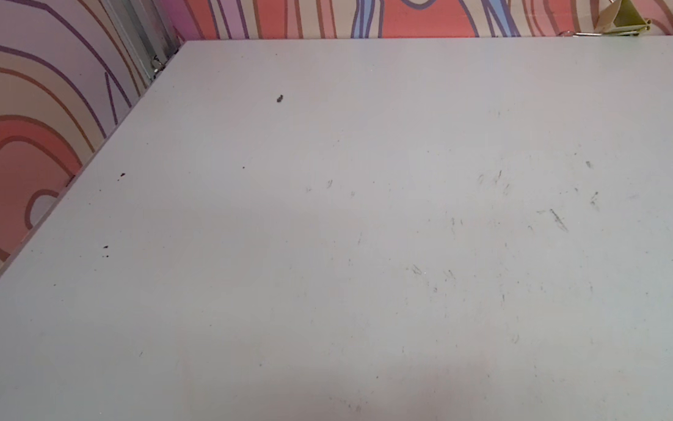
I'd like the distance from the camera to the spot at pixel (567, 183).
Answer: Depth: 231 millimetres.
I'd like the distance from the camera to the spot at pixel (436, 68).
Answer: Depth: 341 millimetres.
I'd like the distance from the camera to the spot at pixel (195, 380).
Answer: Depth: 190 millimetres.
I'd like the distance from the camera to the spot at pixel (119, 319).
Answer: Depth: 223 millimetres.
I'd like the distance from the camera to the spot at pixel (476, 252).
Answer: Depth: 209 millimetres.
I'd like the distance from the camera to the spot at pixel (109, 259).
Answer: Depth: 253 millimetres.
